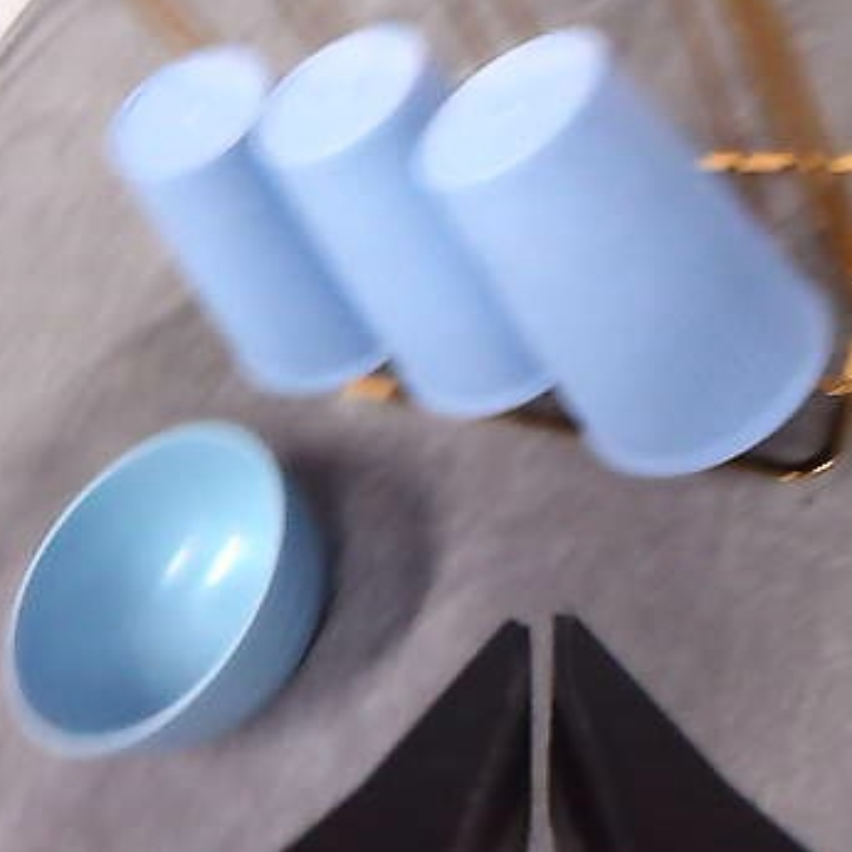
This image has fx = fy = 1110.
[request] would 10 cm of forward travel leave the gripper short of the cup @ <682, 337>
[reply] Yes.
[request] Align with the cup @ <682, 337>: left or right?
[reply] Right.
